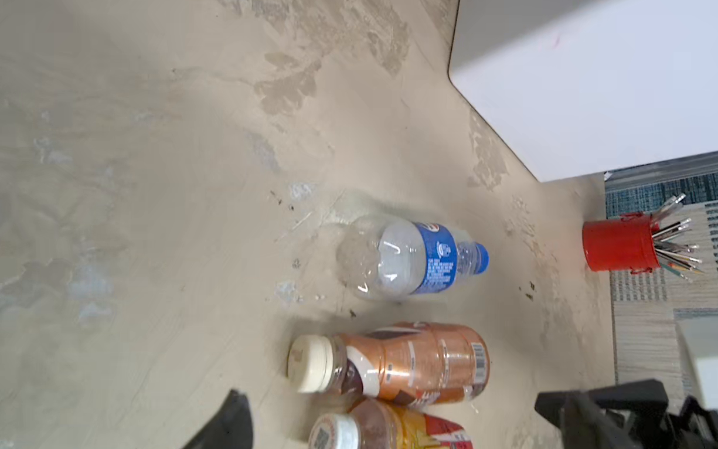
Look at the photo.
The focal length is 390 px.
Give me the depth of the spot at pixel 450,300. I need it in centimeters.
41.1 centimeters
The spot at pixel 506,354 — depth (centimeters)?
47.0 centimeters
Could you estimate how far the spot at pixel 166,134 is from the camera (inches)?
9.7 inches
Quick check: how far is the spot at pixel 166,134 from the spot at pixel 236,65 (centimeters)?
7.0 centimeters
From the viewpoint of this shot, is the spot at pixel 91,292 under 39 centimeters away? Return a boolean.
true
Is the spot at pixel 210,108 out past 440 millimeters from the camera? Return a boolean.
false
